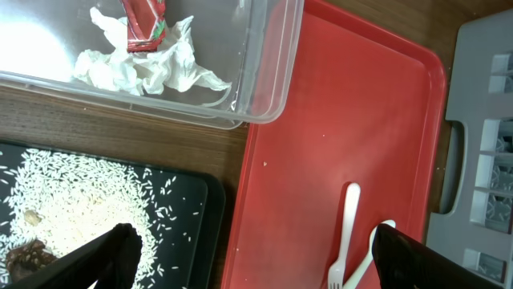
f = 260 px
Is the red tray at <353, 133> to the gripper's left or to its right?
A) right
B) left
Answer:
A
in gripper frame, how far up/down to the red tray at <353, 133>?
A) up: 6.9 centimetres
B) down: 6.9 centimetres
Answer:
B
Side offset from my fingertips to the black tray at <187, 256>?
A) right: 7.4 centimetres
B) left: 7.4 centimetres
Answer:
B
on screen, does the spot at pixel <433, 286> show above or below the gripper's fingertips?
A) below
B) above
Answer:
A
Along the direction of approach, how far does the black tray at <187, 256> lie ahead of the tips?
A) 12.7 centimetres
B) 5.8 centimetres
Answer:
A
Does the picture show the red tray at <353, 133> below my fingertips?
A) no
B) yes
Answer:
A
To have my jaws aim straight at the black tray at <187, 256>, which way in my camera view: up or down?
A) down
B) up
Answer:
A
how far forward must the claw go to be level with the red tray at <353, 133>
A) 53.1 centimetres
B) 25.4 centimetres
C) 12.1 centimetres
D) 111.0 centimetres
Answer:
B
